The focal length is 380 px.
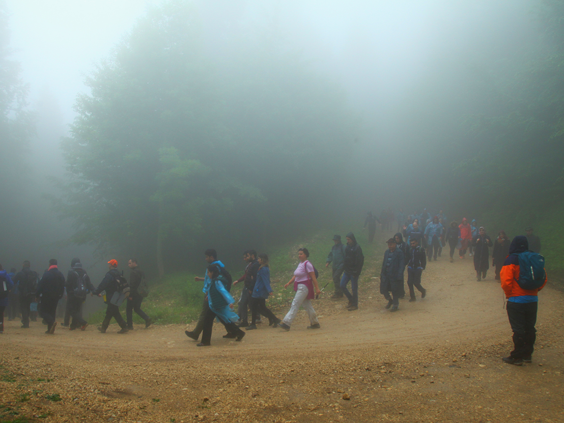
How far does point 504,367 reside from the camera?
5.92m

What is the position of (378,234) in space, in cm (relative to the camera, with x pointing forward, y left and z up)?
(2701, -661, -160)

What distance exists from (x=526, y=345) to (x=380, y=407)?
2.93m

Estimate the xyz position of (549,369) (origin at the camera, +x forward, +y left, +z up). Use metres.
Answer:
(5.90, -3.87, -2.30)

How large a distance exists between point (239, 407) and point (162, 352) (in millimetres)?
3246

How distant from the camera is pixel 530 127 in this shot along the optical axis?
19.3 m

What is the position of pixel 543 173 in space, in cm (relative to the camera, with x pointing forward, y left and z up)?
(2066, -1327, 193)

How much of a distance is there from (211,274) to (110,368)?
8.04ft

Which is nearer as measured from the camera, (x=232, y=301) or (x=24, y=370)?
(x=24, y=370)

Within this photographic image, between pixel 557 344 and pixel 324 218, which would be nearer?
pixel 557 344

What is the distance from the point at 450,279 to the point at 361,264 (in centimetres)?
515

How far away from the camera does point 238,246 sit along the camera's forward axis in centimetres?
2302

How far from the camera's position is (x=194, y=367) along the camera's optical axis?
589cm

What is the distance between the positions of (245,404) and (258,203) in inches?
756

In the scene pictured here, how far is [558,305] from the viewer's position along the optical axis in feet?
33.8

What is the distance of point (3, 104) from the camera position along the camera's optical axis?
21520 millimetres

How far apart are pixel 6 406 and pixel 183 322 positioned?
22.0 ft

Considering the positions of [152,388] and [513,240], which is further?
[513,240]

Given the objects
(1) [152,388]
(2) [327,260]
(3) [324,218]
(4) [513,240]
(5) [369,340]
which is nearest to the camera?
(1) [152,388]

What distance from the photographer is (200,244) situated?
2192cm

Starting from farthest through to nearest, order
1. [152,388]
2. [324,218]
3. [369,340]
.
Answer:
[324,218] → [369,340] → [152,388]

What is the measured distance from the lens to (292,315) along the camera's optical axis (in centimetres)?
863

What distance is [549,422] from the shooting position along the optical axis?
426cm
